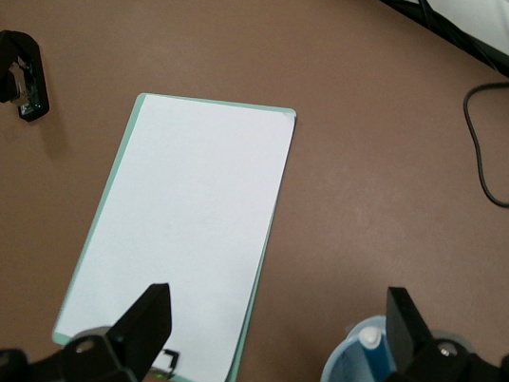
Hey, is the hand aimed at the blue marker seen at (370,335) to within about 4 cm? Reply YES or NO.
NO.

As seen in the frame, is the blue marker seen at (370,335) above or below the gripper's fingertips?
Below.

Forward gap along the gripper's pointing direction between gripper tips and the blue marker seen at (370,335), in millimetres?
73

